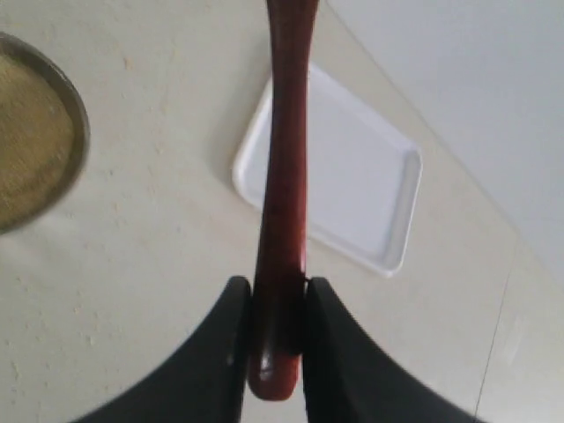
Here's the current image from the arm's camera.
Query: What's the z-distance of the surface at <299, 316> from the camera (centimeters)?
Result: Roughly 10.8 centimeters
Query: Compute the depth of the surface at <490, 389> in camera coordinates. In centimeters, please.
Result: Roughly 62.8 centimeters
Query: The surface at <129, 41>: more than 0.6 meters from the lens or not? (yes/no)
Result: No
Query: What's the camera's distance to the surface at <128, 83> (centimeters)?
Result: Roughly 38.4 centimeters
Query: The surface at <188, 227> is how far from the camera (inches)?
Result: Roughly 15.6 inches
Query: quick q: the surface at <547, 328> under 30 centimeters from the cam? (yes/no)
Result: No
